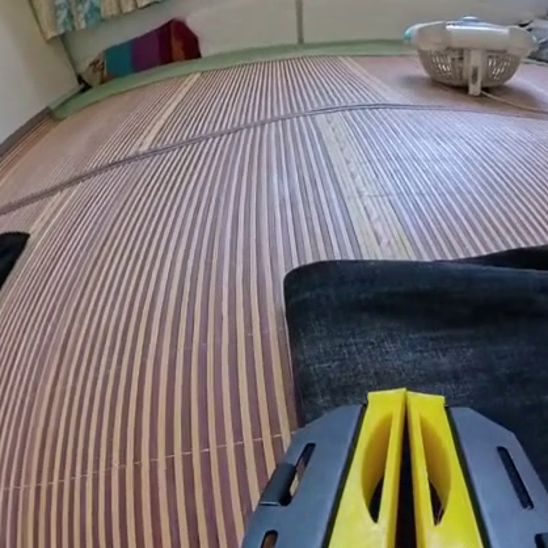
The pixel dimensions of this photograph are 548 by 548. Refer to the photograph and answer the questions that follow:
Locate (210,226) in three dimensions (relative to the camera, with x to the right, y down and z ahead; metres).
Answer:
(-0.081, -0.061, 0.481)

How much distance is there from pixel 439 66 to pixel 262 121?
60.8 centimetres

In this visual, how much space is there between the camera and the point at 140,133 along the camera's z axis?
0.95 m

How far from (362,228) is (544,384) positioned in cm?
25.7

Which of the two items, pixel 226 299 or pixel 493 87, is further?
pixel 493 87

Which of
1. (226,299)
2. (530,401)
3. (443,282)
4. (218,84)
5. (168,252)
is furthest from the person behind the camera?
(218,84)

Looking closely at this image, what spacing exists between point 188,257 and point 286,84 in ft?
2.68

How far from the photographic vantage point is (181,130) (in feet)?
2.88

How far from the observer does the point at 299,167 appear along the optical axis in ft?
1.84

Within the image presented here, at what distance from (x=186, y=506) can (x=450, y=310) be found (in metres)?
0.25

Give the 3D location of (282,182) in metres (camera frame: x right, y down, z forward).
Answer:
(0.007, -0.127, 0.529)

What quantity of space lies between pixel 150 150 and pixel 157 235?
408 millimetres

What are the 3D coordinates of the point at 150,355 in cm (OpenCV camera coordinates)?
(-11.7, 6.8, 33.8)

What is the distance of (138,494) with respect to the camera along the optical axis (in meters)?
0.24

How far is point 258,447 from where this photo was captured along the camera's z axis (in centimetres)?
24.7

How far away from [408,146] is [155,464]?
0.57 metres

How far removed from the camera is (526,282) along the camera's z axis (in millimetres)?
280

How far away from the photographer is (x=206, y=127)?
2.768 ft

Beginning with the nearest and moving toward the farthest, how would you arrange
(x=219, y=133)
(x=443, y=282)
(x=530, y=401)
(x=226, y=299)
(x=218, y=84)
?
(x=530, y=401), (x=443, y=282), (x=226, y=299), (x=219, y=133), (x=218, y=84)

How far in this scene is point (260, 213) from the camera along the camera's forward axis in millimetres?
476

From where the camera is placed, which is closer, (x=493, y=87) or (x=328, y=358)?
(x=328, y=358)

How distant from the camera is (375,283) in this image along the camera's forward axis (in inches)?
11.61

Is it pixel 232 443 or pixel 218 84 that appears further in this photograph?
pixel 218 84
